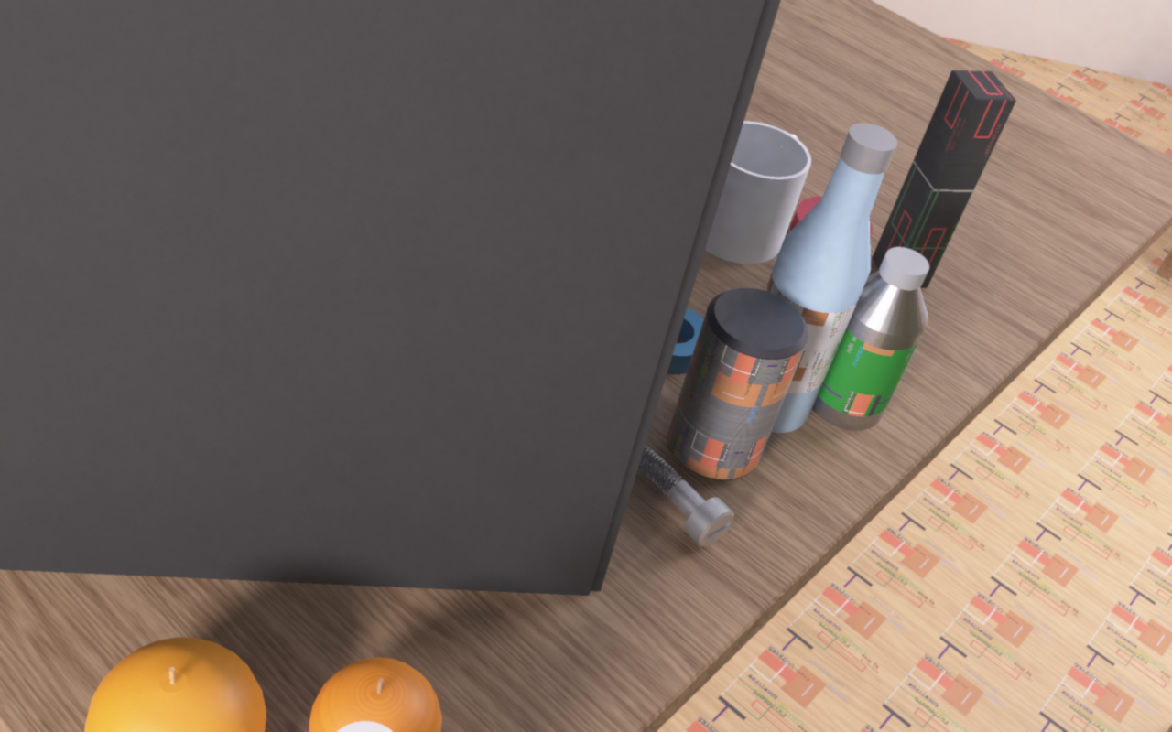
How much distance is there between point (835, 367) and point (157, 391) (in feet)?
1.54

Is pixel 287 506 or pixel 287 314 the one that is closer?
pixel 287 314

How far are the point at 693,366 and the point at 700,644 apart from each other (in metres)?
0.18

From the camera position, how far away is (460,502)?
2.197ft

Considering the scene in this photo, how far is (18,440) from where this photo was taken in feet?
2.01

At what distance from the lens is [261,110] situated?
49.2 centimetres

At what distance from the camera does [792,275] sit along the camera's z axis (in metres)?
0.79

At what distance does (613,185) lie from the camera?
1.738 feet

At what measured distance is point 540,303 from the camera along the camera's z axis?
574mm

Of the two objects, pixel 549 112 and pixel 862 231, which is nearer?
pixel 549 112

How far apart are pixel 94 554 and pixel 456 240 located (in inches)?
11.82

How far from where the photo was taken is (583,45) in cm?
48.2

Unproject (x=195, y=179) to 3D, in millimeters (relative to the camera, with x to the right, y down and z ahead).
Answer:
(-164, -78, 512)

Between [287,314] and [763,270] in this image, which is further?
[763,270]

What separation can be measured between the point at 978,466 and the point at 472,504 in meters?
1.41

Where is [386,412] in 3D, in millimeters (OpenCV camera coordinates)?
(-101, 23, 617)

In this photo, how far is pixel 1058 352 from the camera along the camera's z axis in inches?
84.76
